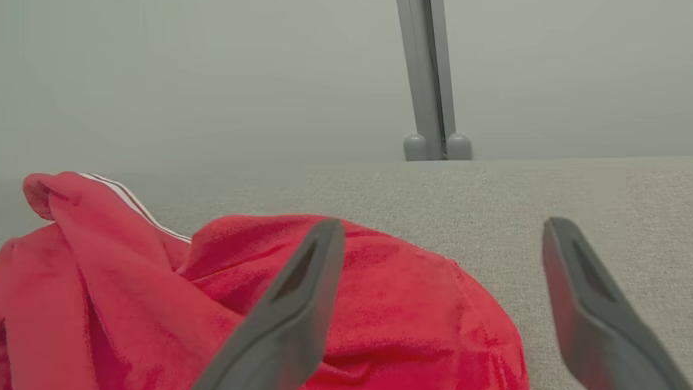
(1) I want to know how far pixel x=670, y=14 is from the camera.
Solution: The camera is 22.8 inches from pixel x=670, y=14.
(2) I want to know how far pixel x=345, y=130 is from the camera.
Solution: The camera is 33.3 inches from pixel x=345, y=130.
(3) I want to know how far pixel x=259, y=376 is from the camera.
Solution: The camera is 2.9 inches from pixel x=259, y=376.
